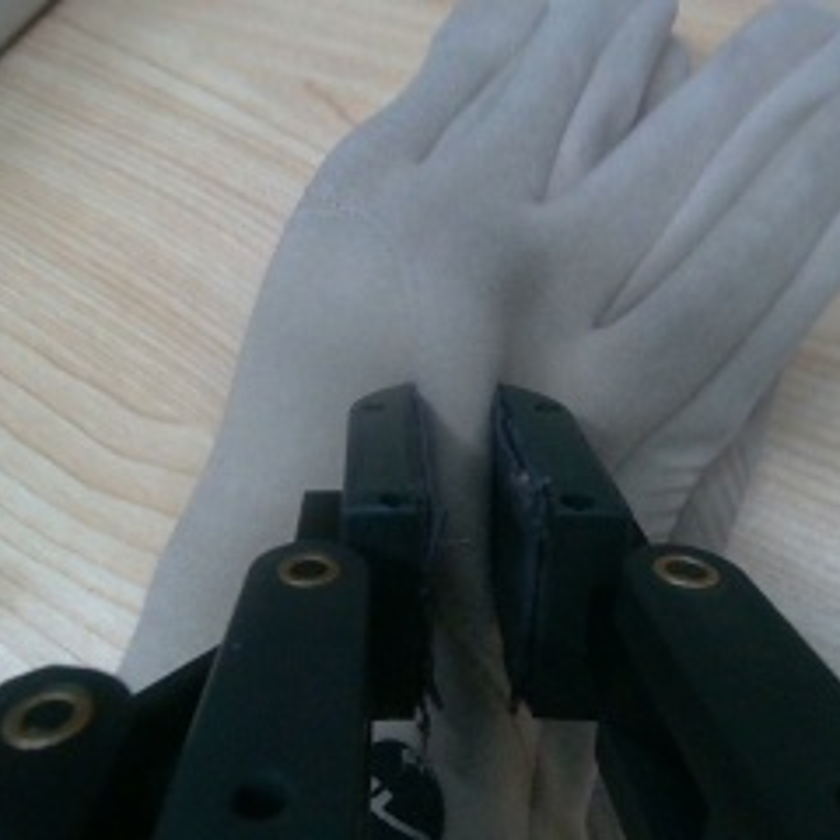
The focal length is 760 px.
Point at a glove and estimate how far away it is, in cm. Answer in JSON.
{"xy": [586, 225], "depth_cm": 12.8}
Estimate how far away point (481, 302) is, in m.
0.12
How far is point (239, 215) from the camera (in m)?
0.19
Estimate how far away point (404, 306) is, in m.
0.12
